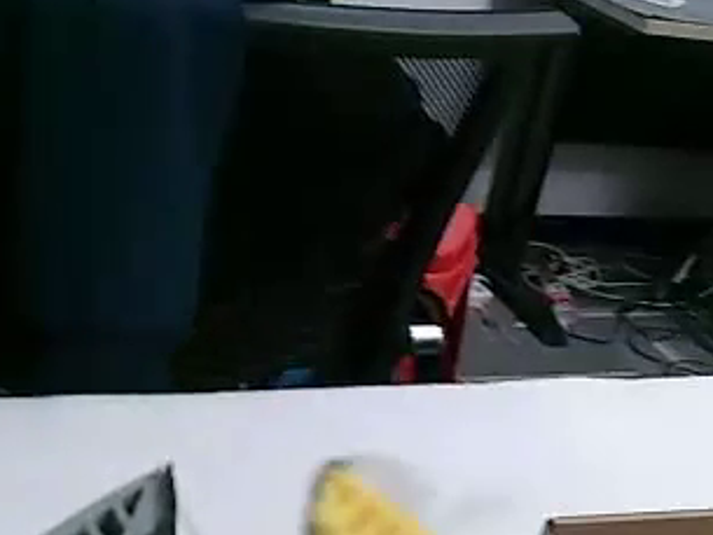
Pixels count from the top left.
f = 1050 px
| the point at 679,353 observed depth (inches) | 86.4 |
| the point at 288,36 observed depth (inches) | 24.7 |
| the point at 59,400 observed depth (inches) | 20.8 |
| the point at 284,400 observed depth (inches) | 21.9 |
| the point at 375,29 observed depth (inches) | 26.0 |
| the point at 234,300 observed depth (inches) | 30.3 |
